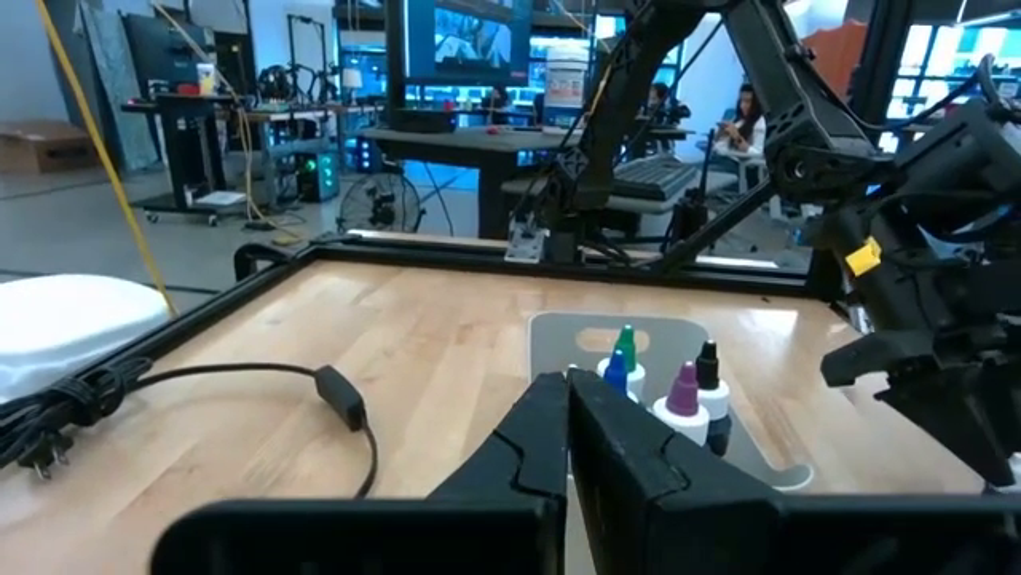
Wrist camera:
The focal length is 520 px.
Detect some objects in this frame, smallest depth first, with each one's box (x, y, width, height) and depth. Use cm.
white bottle: [696, 340, 35, 82]; 27.3 cm
black power cable: [0, 358, 380, 140]; 33.2 cm
white plastic container: [0, 275, 169, 129]; 101.7 cm
black keyboard: [614, 155, 85, 46]; 104.6 cm
black desk: [361, 128, 202, 112]; 113.3 cm
computer monitor: [402, 0, 131, 86]; 125.4 cm
black fan: [337, 172, 87, 61]; 334.4 cm
computer monitor: [123, 14, 92, 80]; 351.7 cm
white plastic container: [196, 62, 21, 34]; 354.7 cm
black rolling cart: [123, 94, 110, 133]; 375.5 cm
cardboard box: [0, 120, 99, 54]; 431.1 cm
computer tower: [295, 152, 45, 51]; 431.8 cm

